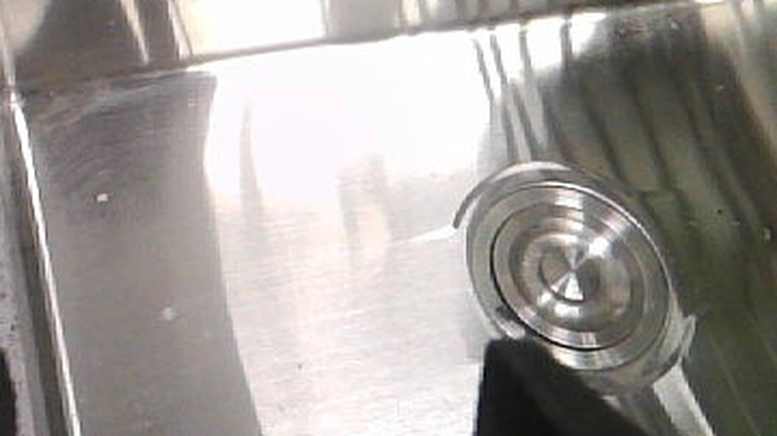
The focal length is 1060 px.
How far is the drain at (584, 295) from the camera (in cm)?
56.4
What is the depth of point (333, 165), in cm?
59.7
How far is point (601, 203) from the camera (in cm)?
61.0
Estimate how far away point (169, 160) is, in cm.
58.2
